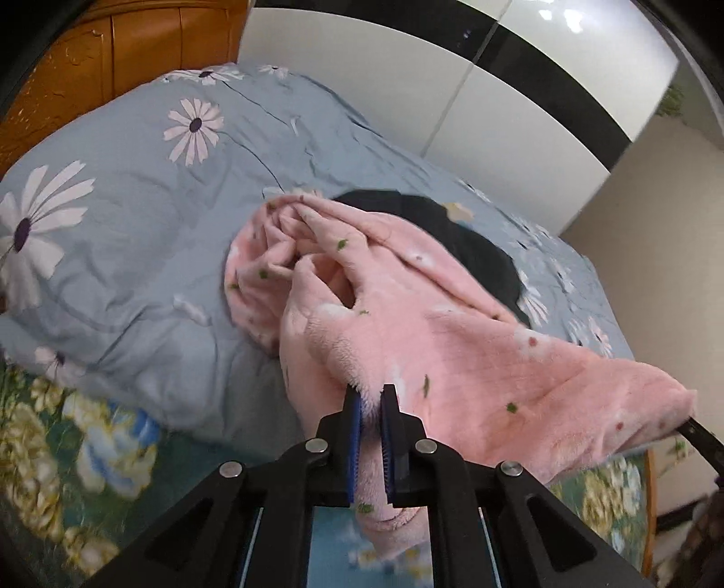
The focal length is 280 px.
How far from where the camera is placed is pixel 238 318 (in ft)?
1.078

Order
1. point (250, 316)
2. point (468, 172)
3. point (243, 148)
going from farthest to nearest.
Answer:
point (468, 172), point (243, 148), point (250, 316)

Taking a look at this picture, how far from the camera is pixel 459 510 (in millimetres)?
52

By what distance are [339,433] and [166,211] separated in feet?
1.457

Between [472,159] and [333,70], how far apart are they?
2.606 ft

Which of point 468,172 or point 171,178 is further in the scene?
point 468,172

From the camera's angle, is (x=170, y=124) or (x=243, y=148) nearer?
(x=170, y=124)

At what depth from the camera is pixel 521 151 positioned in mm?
1090

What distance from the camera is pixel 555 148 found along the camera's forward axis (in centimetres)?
102.5

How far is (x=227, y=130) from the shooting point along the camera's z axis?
46.1cm

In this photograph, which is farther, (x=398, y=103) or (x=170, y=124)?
(x=398, y=103)

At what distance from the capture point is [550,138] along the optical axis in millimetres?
990

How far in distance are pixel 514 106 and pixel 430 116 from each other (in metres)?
0.430

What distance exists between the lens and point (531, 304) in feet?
2.331

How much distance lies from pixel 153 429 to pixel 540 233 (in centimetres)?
145.8

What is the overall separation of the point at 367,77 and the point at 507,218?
0.862 meters

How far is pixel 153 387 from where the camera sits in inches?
10.41

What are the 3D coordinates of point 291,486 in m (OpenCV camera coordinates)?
(-0.019, 0.047, 0.061)

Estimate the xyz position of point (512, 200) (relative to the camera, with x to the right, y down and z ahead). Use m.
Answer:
(0.840, -0.615, 1.327)

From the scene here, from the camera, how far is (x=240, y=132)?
0.488m

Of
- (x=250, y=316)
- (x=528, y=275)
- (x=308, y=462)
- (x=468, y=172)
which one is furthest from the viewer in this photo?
(x=468, y=172)

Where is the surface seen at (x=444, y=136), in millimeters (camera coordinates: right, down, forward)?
(385, -824, 1107)

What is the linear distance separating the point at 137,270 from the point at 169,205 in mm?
130
